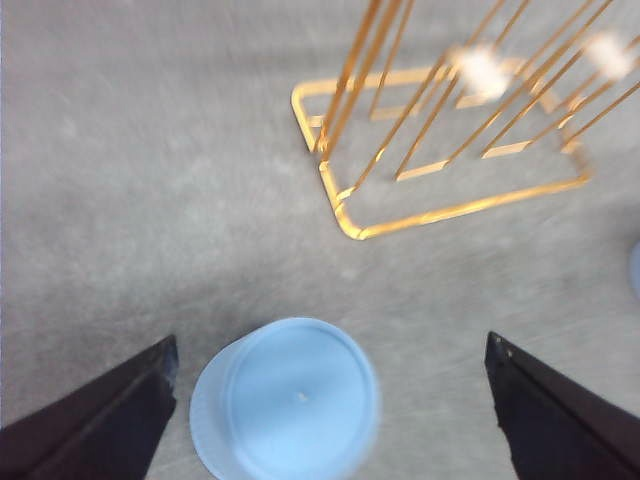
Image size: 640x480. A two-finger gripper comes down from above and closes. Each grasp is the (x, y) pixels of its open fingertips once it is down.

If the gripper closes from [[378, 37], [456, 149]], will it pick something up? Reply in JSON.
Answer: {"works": false, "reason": "blocked"}

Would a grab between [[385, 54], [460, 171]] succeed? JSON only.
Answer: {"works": false, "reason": "slips"}

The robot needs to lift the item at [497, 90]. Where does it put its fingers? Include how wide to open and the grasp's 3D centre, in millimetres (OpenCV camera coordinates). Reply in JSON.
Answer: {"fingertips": [[423, 105], [470, 92]], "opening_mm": 30, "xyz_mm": [57, -70, 228]}

